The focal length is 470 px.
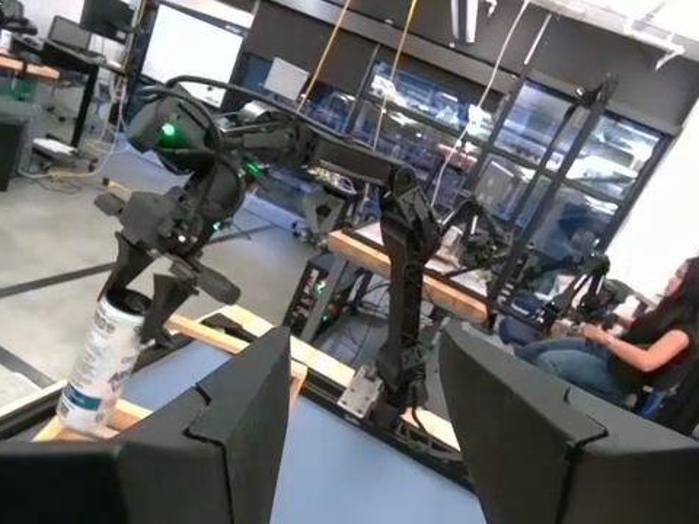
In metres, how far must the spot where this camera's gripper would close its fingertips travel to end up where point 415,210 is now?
0.575

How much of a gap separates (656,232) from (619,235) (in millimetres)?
228

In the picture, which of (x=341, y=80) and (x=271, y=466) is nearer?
(x=271, y=466)

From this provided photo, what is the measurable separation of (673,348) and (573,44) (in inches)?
99.71

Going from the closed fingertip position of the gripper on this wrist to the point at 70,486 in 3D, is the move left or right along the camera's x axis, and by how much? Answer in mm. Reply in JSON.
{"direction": "left", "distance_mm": 25}

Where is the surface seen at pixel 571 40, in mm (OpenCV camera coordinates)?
(1587, -1594, 3464)

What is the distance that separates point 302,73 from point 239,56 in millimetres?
529

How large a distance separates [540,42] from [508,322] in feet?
7.747

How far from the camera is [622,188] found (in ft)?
11.482

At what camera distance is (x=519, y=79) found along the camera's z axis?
3544mm

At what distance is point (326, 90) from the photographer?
12.412 ft

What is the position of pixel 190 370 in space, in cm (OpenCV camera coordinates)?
(-26.1, 17.7, 75.4)

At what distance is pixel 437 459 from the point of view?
30.52 inches

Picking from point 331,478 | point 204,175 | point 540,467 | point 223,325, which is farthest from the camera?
point 223,325

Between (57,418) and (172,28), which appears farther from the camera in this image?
(172,28)

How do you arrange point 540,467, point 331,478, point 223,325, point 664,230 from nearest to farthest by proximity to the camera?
point 540,467 < point 331,478 < point 223,325 < point 664,230

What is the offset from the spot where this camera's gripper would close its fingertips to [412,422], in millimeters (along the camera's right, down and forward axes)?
(108, 266, 733)

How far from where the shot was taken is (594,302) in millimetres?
2221

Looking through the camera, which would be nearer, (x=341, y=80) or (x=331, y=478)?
(x=331, y=478)

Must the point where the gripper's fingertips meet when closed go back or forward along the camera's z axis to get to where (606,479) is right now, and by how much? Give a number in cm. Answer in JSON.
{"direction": "back", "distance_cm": 5.5}

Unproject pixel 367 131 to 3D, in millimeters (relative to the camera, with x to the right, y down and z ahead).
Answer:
(138, -1041, 3791)

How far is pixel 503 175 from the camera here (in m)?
3.638

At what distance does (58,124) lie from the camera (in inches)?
127.90

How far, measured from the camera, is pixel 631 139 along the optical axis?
345.2 cm

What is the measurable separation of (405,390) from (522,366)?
75.5cm

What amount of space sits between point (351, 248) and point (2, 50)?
6.265 feet

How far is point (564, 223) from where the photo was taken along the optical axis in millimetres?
3619
